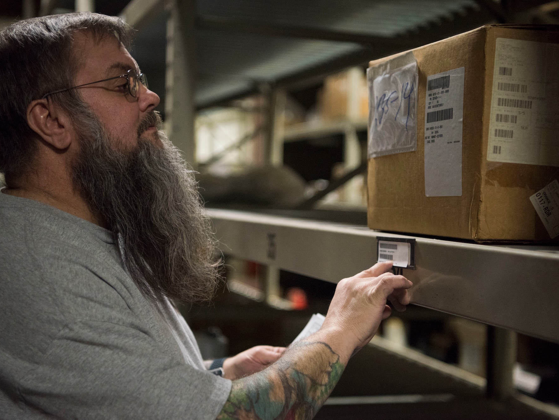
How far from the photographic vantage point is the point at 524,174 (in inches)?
30.8

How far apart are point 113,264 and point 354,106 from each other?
314cm

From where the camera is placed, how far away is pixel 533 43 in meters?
0.77

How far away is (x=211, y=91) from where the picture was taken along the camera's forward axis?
3.69 metres

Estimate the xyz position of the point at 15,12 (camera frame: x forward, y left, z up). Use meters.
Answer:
(5.72, 2.75, 2.06)

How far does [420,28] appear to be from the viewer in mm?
2228

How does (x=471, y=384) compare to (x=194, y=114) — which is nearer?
(x=194, y=114)

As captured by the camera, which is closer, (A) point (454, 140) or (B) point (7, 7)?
(A) point (454, 140)

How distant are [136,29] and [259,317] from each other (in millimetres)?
1359

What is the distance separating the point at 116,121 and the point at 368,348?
1892mm

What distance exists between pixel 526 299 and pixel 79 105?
0.87m

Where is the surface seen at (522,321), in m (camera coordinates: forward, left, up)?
(0.63, -0.28, -0.13)

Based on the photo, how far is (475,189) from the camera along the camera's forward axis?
785mm

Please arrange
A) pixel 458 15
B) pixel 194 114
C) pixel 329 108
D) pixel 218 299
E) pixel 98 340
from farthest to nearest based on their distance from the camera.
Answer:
pixel 329 108, pixel 218 299, pixel 458 15, pixel 194 114, pixel 98 340

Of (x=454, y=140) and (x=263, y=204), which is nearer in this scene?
(x=454, y=140)

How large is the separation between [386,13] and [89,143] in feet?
4.58

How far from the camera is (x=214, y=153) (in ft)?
20.6

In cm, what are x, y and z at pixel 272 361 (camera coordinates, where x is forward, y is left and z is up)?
(133, 2, -37)

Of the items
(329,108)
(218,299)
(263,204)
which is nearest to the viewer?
(263,204)

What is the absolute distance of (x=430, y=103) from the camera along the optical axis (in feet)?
2.88

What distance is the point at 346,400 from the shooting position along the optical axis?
6.16 ft

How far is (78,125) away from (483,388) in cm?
175

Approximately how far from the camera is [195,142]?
5.83 ft
